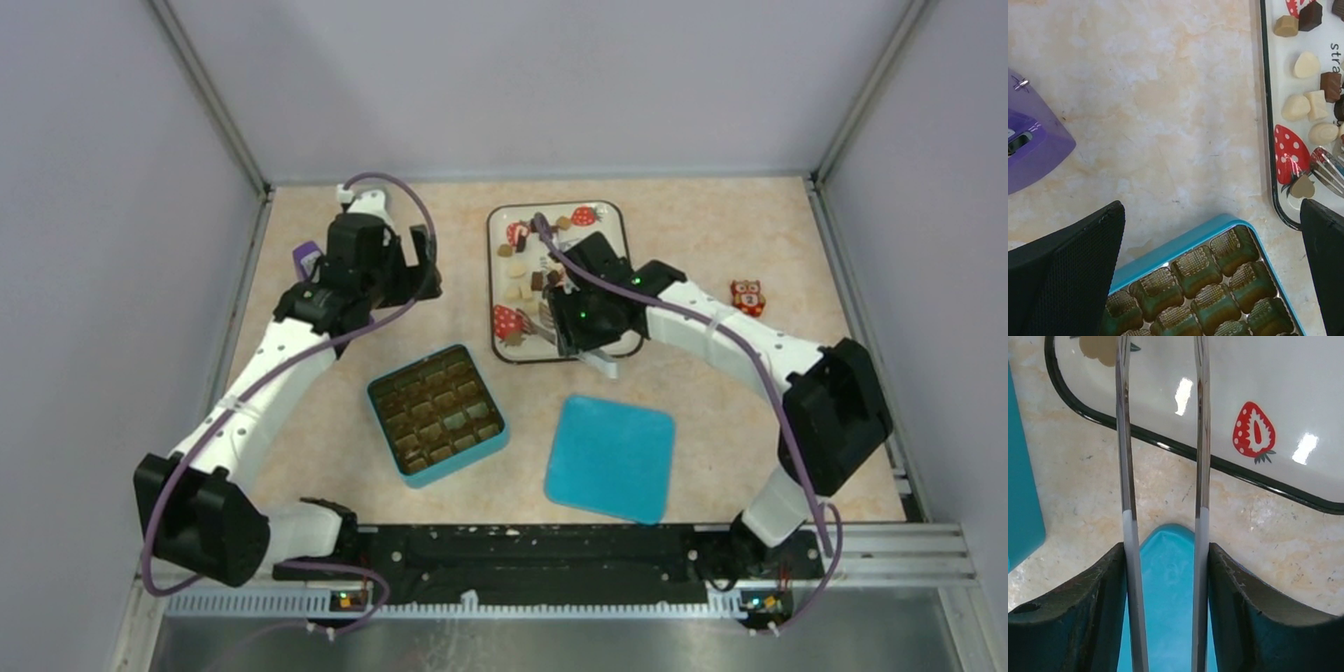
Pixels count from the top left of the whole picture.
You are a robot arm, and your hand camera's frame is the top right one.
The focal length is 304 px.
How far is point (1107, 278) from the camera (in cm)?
12.4
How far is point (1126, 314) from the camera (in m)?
0.301
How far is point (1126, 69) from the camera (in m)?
0.335
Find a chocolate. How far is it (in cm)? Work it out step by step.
Location: (1331, 98)
Opposite edges: (1330, 72), (1330, 102)
Size in pixels = 102 - 72 = 30 px
Actual size ≈ 3.6 cm
Depth = focal length * actual size / size in pixels = 304 * 3.6 / 30 = 36.5 cm
